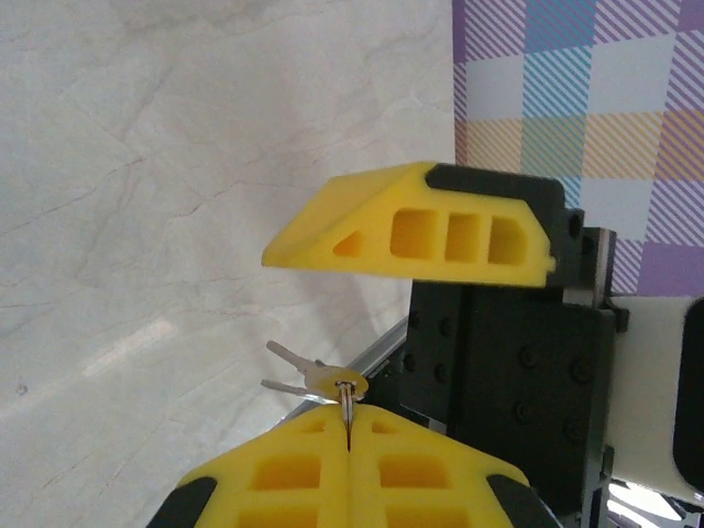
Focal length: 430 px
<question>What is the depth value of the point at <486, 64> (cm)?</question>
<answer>65.2</answer>
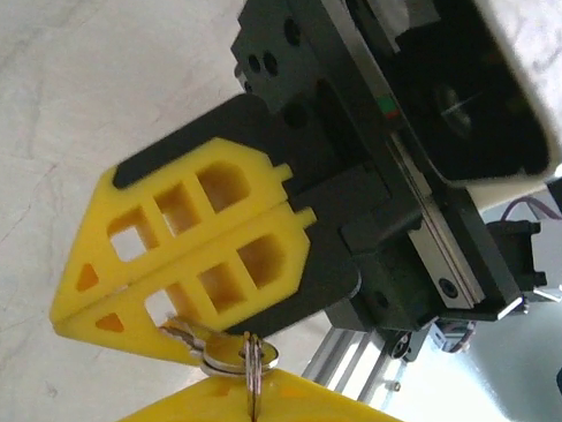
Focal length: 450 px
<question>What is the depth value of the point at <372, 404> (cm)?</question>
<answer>46.4</answer>
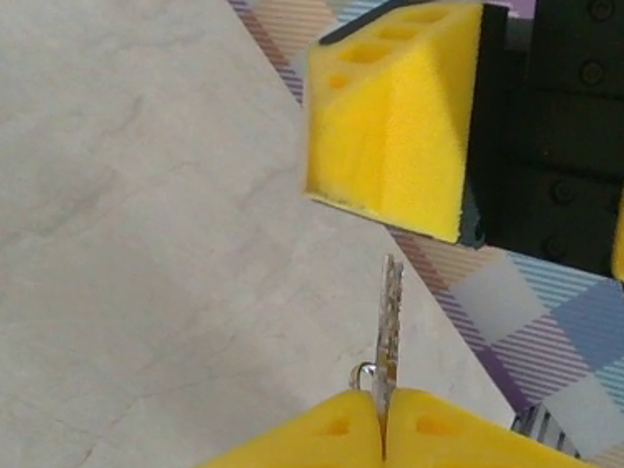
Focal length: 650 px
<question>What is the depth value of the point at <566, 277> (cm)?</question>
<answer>73.5</answer>
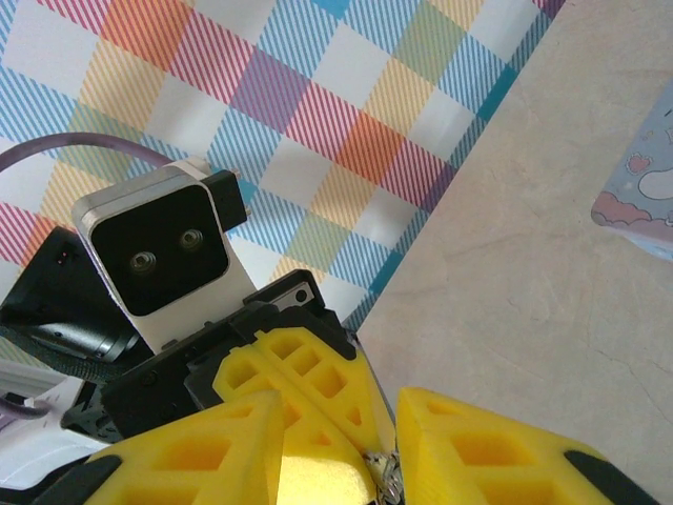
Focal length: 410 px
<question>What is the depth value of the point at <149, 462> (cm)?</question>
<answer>6.2</answer>
